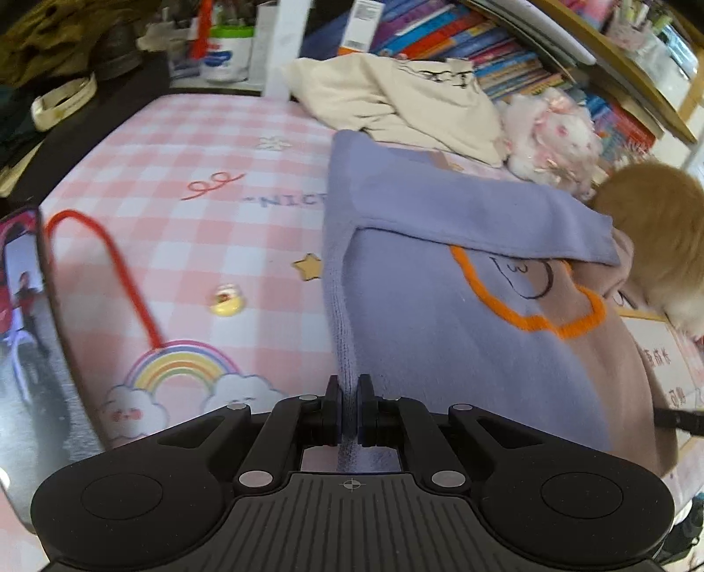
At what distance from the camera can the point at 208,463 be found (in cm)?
6.2

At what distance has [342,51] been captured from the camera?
381 millimetres

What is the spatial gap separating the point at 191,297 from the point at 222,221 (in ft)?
0.244

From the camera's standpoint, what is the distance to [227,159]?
0.928ft

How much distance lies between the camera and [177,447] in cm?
6.5

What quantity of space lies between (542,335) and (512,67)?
530 mm

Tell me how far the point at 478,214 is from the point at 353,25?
0.350 meters

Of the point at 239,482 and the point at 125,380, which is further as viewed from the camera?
the point at 125,380

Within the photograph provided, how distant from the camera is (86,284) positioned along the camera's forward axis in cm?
16.3

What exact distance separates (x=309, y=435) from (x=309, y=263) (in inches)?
5.78

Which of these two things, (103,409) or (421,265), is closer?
(103,409)

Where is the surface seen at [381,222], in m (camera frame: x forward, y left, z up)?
(0.234, -0.020, 0.059)

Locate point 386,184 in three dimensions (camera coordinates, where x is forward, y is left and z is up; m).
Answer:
(0.260, -0.028, 0.098)

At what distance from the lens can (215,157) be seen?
0.919 feet

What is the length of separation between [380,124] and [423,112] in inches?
3.08

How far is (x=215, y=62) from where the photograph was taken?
394 mm

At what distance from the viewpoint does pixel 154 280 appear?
0.181 m

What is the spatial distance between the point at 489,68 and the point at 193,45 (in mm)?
496

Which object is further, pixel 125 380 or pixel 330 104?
pixel 330 104

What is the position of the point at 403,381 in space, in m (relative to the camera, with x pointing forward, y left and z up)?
(0.168, -0.026, -0.041)

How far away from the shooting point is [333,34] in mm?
388

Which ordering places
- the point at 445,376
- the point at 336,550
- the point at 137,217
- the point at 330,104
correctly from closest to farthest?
the point at 336,550 → the point at 445,376 → the point at 137,217 → the point at 330,104

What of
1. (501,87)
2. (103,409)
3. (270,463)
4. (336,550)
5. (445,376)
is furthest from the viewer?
(501,87)
